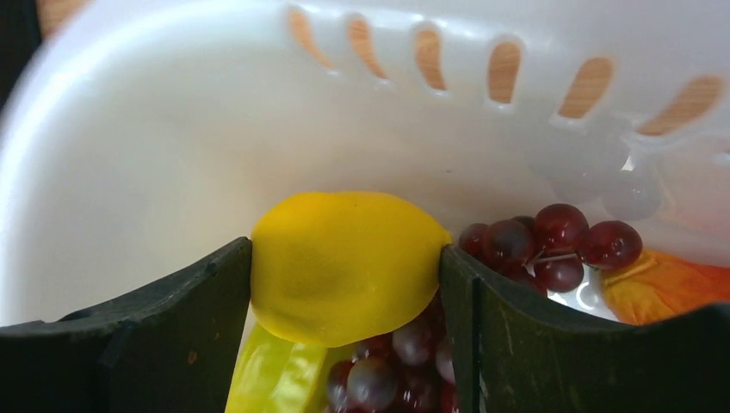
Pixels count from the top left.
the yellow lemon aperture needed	70 mm
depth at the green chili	176 mm
